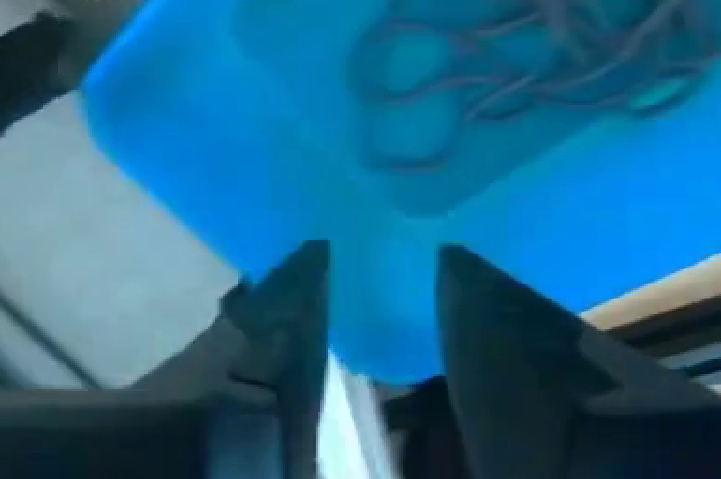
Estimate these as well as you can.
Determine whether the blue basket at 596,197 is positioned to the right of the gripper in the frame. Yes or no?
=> yes
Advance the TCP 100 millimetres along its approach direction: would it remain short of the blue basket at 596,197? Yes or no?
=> no
